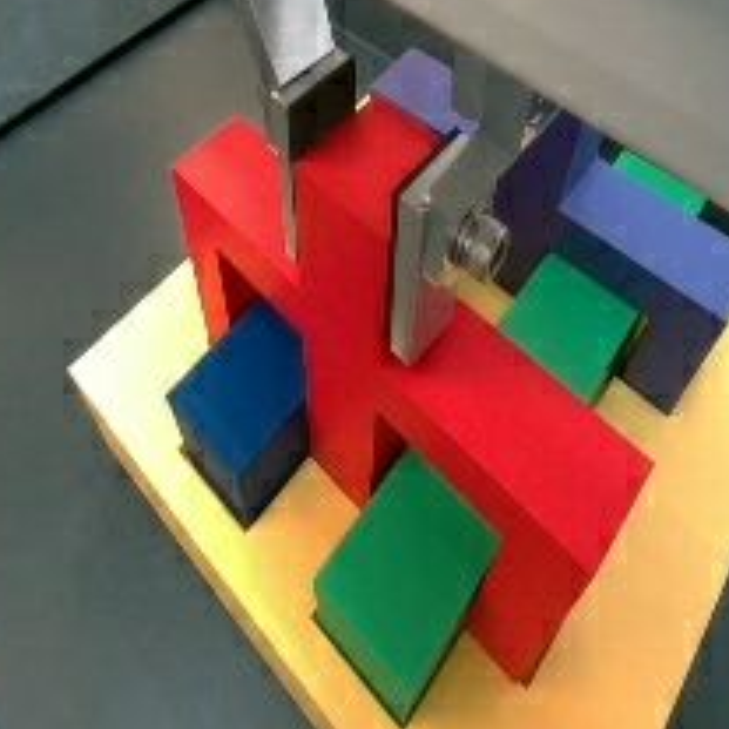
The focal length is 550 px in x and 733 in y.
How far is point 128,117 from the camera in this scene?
391 millimetres

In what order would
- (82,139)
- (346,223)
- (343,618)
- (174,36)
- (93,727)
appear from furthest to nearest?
(174,36) > (82,139) > (93,727) > (343,618) > (346,223)

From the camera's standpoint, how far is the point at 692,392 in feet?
0.736

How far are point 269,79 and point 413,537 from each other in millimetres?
104

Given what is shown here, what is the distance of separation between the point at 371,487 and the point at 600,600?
82 mm

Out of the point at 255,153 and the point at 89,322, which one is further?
the point at 89,322

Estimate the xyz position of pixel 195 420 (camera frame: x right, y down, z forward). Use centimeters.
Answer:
(-5.7, 1.4, 18.3)

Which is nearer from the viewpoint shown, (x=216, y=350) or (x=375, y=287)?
(x=375, y=287)

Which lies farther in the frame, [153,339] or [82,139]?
[82,139]

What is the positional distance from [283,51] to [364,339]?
5.3 centimetres

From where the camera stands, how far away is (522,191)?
0.720 feet

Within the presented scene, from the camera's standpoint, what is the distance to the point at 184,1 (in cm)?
45.3

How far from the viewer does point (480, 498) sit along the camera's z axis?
13.4 centimetres

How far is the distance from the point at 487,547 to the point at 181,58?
386 millimetres

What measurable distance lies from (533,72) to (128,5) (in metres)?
0.453

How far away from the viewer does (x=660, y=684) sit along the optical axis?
173mm

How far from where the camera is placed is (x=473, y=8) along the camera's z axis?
0.071 m

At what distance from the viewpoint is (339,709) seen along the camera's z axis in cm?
16.8

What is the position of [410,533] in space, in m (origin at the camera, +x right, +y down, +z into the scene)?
(0.014, 0.039, 0.166)

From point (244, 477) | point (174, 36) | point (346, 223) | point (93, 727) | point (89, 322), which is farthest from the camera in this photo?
point (174, 36)

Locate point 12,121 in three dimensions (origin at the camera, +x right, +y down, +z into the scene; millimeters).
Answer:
(-257, -133, 389)

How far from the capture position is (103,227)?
34.1 cm

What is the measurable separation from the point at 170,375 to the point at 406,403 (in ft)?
0.413
